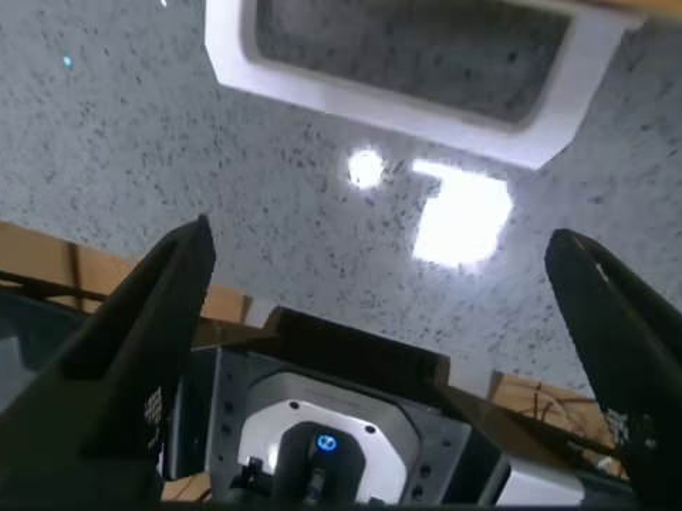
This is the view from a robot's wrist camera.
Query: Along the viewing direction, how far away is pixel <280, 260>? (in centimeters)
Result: 26.2 cm from the camera.
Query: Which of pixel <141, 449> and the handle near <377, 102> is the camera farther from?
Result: The handle near <377, 102> lies farther out.
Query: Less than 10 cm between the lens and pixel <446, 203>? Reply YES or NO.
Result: NO.
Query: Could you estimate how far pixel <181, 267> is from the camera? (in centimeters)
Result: Roughly 10.2 cm.
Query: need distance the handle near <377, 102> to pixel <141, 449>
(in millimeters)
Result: Estimated: 143 mm.
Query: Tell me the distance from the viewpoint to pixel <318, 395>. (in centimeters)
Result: 35.3 cm, roughly.
